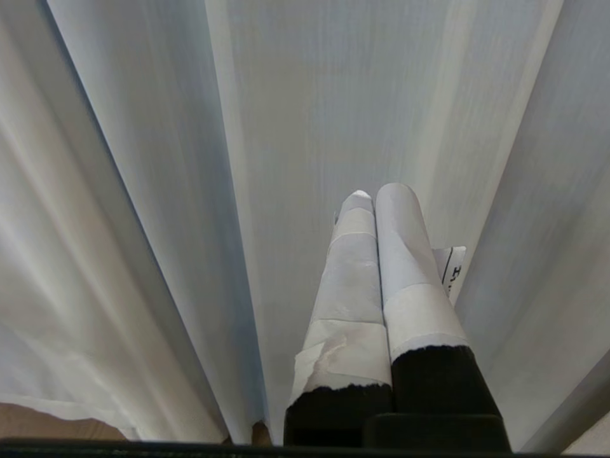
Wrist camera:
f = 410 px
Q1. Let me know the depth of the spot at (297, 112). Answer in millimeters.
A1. approx. 399 mm

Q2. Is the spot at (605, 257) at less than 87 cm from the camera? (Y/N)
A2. Y

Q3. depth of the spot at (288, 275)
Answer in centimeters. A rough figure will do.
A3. approx. 56 cm

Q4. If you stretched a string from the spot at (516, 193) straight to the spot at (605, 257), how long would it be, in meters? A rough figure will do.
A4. approx. 0.15 m

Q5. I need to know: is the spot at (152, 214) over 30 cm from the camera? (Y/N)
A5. Y

